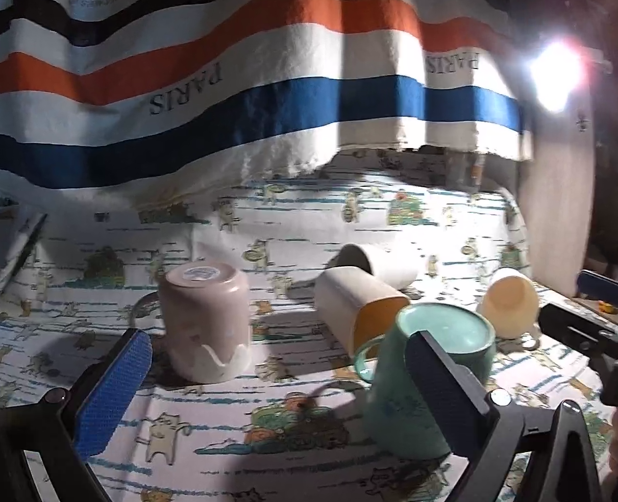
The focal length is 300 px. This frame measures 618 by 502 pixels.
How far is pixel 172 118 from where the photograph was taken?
34.5 cm

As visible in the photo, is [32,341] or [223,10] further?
[223,10]

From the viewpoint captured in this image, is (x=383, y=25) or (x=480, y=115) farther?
(x=480, y=115)

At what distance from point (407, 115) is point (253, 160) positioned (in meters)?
0.234

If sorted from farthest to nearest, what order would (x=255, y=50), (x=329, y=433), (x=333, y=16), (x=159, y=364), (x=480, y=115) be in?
(x=480, y=115)
(x=333, y=16)
(x=255, y=50)
(x=159, y=364)
(x=329, y=433)

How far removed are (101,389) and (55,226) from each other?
1.443 ft

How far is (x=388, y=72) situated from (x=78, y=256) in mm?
548

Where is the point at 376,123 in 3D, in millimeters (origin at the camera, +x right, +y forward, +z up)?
(101, 403, 184)

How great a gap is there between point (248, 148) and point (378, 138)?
0.197 metres

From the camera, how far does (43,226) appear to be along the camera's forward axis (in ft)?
1.078

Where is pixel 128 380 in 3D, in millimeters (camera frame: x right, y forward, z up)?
(-60, 82, -45)

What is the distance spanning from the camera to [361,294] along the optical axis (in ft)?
0.928

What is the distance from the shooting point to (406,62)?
1.214 feet

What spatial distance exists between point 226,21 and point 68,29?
28.5 cm

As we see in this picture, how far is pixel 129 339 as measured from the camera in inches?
3.50

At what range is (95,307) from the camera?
0.348 m

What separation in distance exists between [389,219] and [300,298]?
201 mm

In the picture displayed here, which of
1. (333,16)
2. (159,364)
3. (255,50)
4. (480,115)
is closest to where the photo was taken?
(159,364)

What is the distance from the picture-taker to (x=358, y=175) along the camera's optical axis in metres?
0.557

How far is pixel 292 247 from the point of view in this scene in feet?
1.508

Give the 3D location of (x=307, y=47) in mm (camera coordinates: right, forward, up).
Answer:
(5, 306, 247)

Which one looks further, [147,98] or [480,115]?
[480,115]

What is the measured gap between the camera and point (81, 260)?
37.0cm
